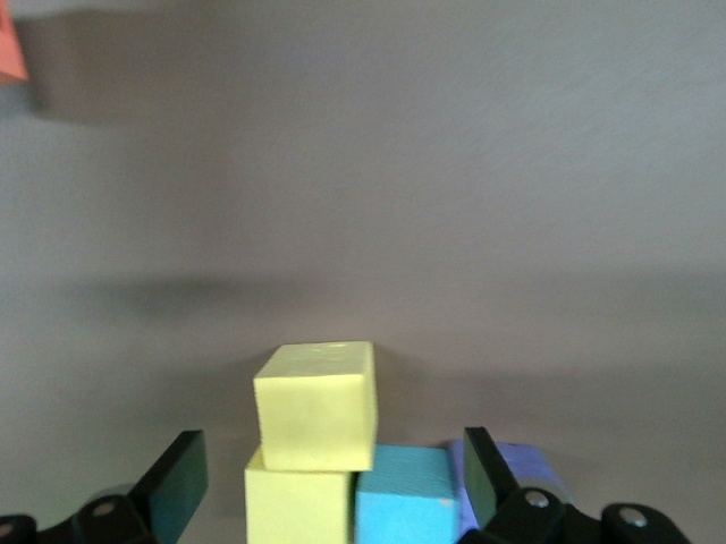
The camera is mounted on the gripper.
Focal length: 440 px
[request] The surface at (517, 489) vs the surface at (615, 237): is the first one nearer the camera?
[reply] yes
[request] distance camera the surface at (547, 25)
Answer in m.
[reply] 0.260 meters
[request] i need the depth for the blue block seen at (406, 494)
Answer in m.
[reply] 0.257 meters
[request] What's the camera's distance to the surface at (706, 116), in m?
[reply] 0.262 meters
